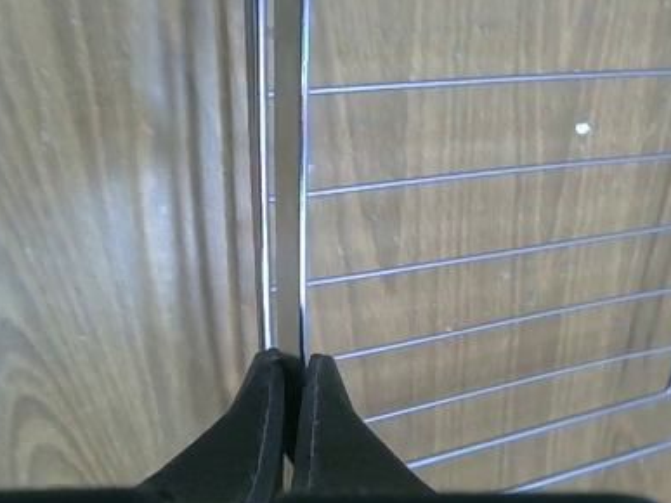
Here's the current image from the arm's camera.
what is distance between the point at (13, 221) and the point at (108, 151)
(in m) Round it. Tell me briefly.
The estimated distance from the point at (108, 151) to the point at (13, 221) is 0.03 m.
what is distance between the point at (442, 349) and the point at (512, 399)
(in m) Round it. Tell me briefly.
The estimated distance from the point at (512, 399) to the point at (442, 349) is 0.05 m.
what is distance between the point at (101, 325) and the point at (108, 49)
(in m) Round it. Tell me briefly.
The estimated distance from the point at (108, 49) to the point at (101, 325) is 0.09 m.
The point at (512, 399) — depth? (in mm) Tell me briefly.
From where the picture was taken, the point at (512, 399) is about 317 mm away.
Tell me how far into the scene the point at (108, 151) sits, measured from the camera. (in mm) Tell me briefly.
Measured from the camera, the point at (108, 151) is 203 mm away.
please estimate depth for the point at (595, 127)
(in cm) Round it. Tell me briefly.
Looking through the camera, the point at (595, 127) is about 27 cm away.
